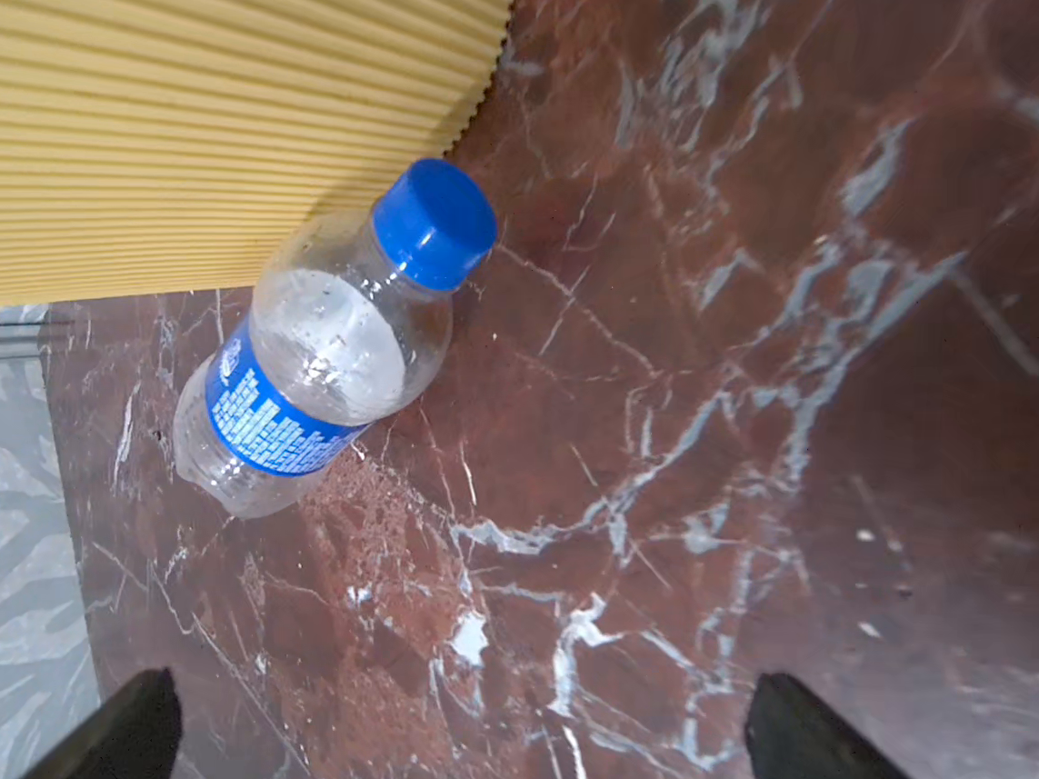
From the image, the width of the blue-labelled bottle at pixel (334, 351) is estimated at 5.7 centimeters.
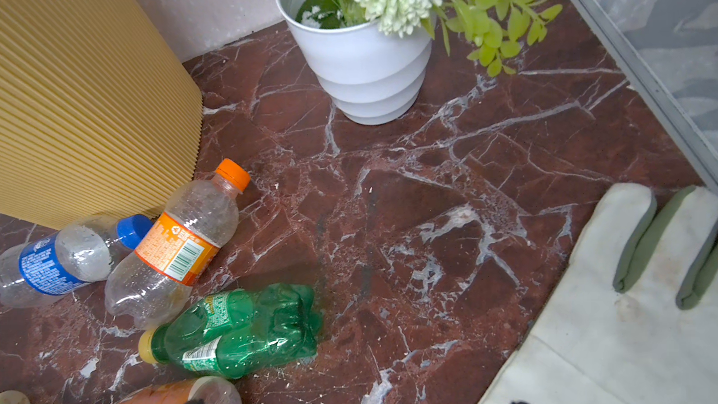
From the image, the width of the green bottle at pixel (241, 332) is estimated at 6.8 centimeters.
